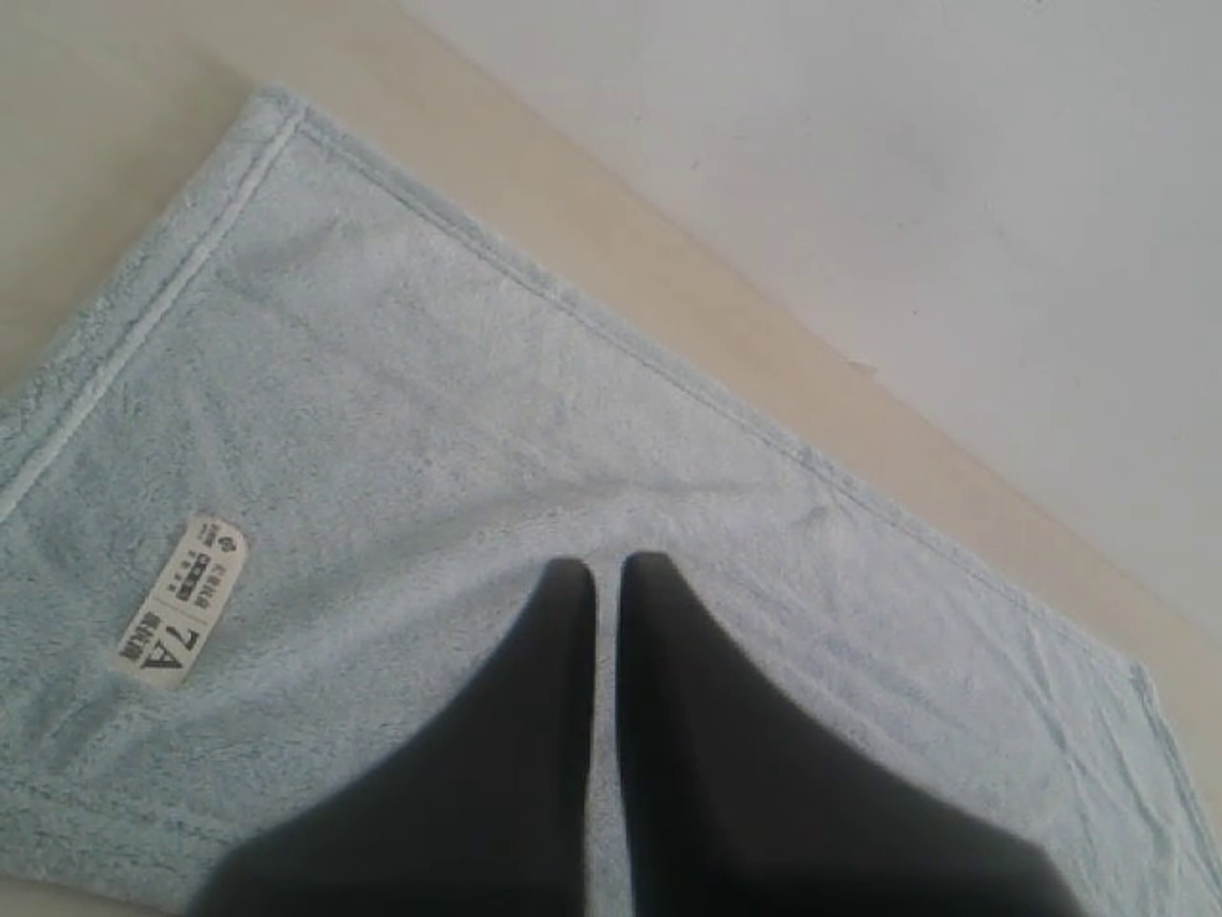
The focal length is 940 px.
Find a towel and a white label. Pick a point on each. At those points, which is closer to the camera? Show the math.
Towel: at (442, 440), depth ≈ 39.7 cm
White label: at (182, 619), depth ≈ 28.0 cm
Comparison: 28.0 < 39.7
Answer: white label
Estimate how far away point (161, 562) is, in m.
0.287
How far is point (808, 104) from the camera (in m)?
0.631
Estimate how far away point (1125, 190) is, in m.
0.641
